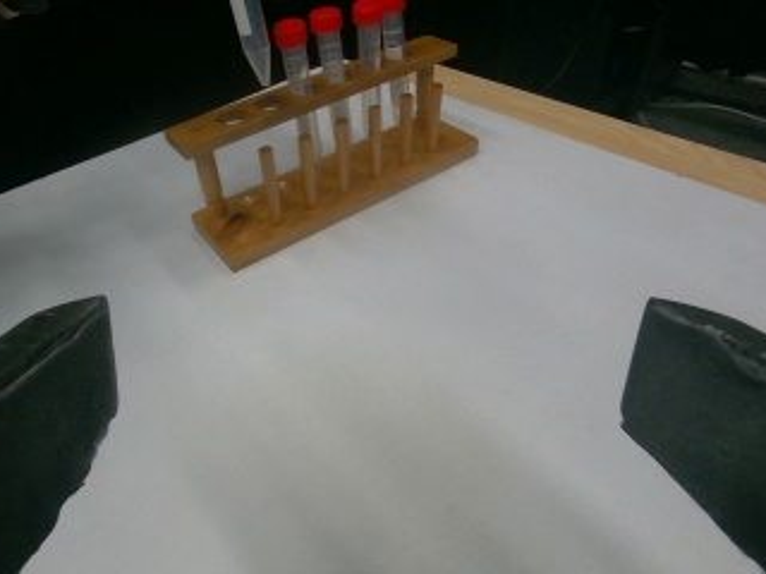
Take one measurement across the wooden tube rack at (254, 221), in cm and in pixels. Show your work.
Real size ≈ 19.7 cm
Opposite edges: (204, 197), (438, 111)
Size in pixels = √((438 − 204)² + (197 − 111)²) = 249 px
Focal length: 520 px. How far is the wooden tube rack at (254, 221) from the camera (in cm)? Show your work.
Depth = focal length × real size / size in pixels = 520 × 19.7 / 249 = 41.1 cm
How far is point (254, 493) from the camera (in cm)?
24.5
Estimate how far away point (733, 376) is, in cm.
6.7
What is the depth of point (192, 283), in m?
0.361
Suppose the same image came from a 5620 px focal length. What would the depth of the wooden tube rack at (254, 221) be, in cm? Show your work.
Depth = focal length × real size / size in pixels = 5620 × 19.7 / 249 = 444.6 cm
